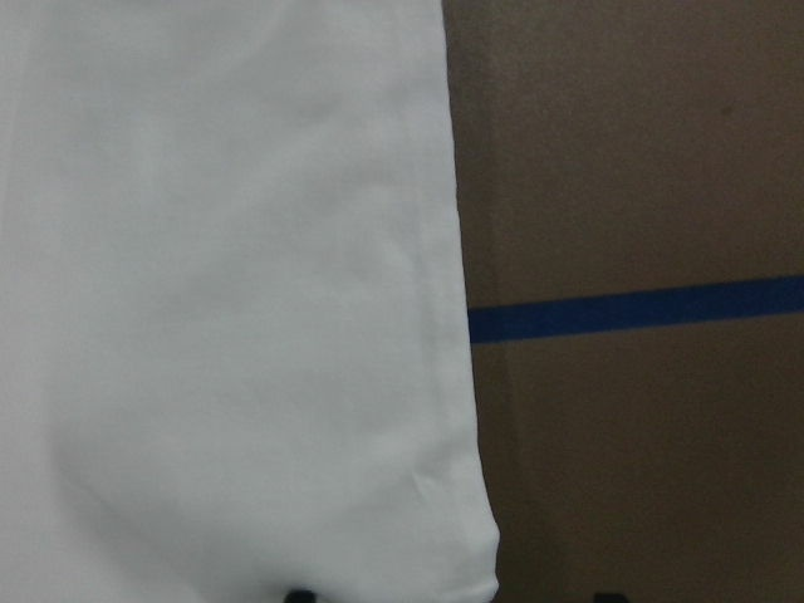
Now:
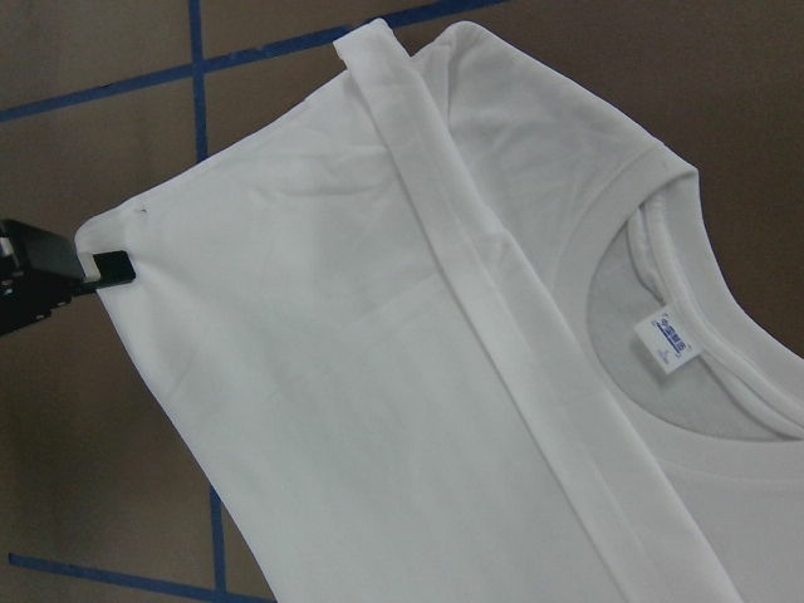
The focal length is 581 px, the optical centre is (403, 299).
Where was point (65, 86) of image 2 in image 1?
out of view
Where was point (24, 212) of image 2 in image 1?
out of view
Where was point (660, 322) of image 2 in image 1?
out of view
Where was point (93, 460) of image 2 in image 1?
out of view
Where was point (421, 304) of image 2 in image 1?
out of view
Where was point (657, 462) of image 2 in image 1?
out of view
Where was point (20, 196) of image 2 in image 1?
out of view
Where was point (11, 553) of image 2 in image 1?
out of view
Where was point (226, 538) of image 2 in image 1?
out of view
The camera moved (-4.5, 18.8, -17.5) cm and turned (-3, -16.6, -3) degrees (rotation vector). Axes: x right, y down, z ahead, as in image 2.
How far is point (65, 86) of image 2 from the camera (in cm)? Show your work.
Same point in image 1: out of view, so can't triangulate
Estimated depth ≈ 47.2 cm
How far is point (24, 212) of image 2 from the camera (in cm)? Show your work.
Same point in image 1: out of view, so can't triangulate
Estimated depth ≈ 49.2 cm
